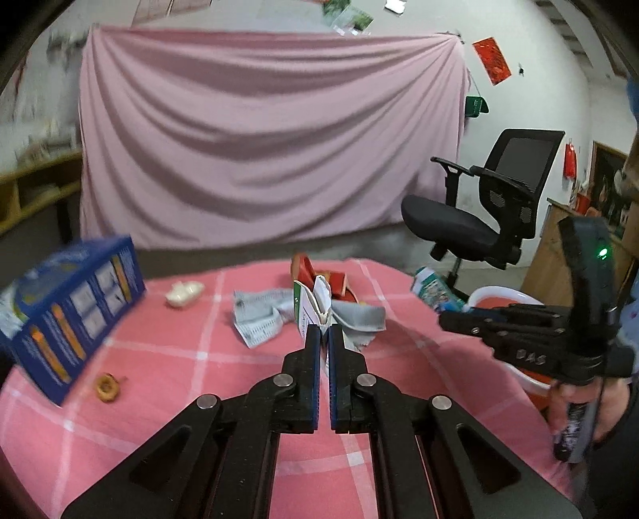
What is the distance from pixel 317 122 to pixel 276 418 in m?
1.01

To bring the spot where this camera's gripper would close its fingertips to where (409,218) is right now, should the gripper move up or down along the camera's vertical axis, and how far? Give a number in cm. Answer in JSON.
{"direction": "up", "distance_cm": 20.7}

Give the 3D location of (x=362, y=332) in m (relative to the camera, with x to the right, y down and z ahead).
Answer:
(0.039, 0.060, 0.225)

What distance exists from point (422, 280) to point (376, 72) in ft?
3.52

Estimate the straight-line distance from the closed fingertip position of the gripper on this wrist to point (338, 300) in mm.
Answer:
140

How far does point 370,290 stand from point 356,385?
0.25 m

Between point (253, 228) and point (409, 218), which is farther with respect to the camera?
point (253, 228)

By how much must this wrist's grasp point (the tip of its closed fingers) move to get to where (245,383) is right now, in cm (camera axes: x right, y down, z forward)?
(-5.7, 5.2, 3.6)

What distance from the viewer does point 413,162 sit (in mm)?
1036

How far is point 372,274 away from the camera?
1.190ft

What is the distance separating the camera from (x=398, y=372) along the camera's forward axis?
0.630 feet

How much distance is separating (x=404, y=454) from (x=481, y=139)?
63.59 inches

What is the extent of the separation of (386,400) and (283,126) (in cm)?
98.3

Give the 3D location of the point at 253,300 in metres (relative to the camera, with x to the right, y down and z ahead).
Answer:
(-0.066, 0.030, 0.232)

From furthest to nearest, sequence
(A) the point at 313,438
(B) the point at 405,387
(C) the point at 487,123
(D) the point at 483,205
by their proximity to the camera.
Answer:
1. (C) the point at 487,123
2. (D) the point at 483,205
3. (B) the point at 405,387
4. (A) the point at 313,438

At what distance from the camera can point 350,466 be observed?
0.11 m

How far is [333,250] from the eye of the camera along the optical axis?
4.061 feet

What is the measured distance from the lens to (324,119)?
2.811ft

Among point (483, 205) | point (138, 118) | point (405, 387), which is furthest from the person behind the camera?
point (483, 205)

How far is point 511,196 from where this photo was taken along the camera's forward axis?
499 mm

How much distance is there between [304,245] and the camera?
1.19 m

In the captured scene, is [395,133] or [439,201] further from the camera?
[439,201]

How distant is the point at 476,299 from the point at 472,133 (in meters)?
1.23

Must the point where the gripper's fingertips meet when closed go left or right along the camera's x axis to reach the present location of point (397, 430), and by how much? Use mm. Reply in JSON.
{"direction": "right", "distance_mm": 21}

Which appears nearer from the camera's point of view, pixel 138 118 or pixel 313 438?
pixel 313 438

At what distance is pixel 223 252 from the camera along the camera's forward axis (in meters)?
1.10

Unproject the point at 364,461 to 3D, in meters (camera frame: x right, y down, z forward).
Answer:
(0.027, 0.116, 0.113)
